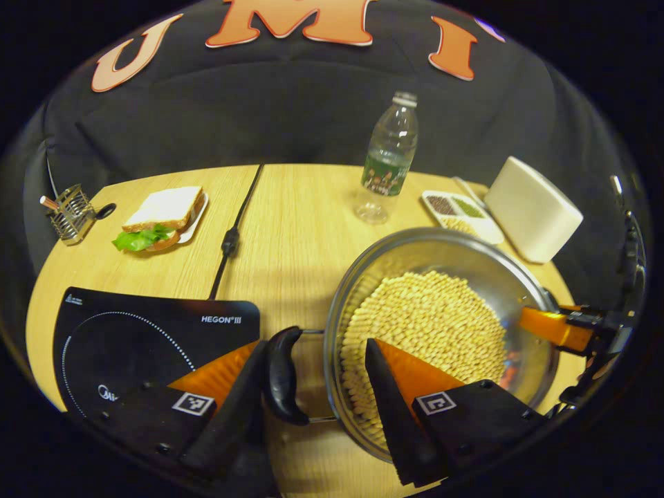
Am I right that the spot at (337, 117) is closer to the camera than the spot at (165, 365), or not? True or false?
False
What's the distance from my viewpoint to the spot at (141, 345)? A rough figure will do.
115mm
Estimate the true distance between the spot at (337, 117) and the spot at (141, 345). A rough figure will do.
516mm
